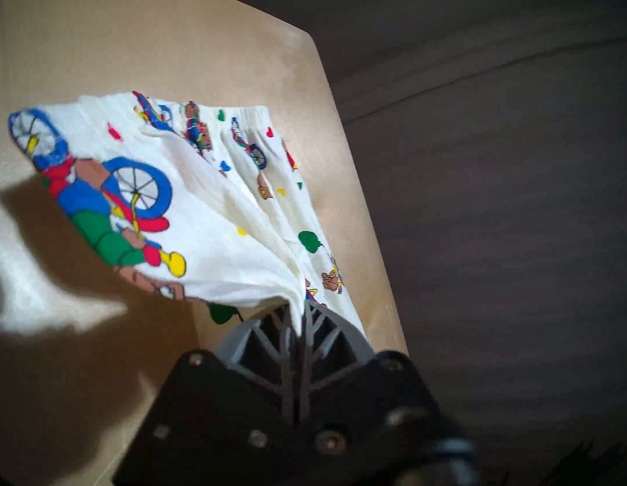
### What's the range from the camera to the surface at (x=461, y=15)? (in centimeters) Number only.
69.7

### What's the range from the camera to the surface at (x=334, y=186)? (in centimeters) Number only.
40.2

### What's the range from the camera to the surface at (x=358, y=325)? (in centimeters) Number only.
36.3

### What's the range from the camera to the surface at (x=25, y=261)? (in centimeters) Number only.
10.2

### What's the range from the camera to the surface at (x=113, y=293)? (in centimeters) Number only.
13.9

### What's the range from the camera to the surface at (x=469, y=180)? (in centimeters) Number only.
87.1

